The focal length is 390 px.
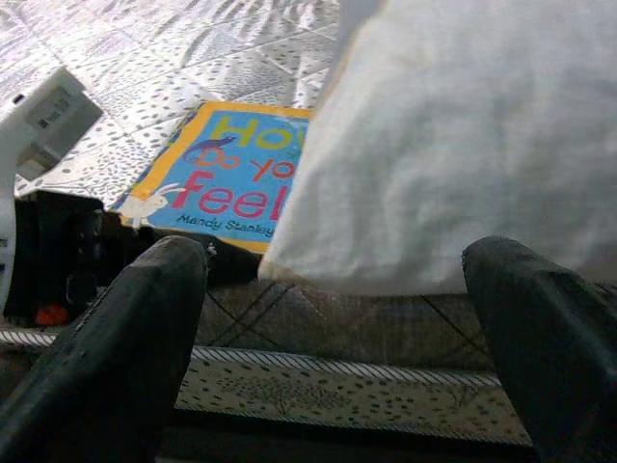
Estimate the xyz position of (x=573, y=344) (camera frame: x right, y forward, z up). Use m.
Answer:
(0.042, 0.062, -0.018)

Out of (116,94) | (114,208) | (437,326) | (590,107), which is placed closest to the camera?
(590,107)

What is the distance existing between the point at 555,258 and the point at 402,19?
137 mm

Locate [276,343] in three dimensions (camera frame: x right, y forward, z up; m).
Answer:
(-0.022, 0.267, -0.079)

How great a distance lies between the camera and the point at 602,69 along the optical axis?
0.508ft

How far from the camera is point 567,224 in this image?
0.168 m

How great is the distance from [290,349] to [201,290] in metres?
0.186

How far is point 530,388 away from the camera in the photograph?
0.074 m

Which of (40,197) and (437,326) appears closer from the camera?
(40,197)

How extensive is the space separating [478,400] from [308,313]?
14.5cm

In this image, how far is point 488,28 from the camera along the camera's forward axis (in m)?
0.173

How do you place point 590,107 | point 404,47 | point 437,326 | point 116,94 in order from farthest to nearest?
1. point 116,94
2. point 437,326
3. point 404,47
4. point 590,107

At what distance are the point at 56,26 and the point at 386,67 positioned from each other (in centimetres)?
64.2

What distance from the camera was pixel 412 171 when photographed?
0.578 ft

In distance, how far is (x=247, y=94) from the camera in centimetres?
41.6

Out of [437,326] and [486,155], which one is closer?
[486,155]

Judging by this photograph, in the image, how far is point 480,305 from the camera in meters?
0.095

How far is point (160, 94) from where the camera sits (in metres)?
0.425

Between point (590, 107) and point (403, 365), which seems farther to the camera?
point (403, 365)

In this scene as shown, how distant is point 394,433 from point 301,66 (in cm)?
40.4

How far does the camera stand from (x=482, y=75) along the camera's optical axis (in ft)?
0.552

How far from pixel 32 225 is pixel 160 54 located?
40.7 centimetres

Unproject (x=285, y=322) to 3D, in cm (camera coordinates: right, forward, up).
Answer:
(-1.4, 25.3, -6.1)
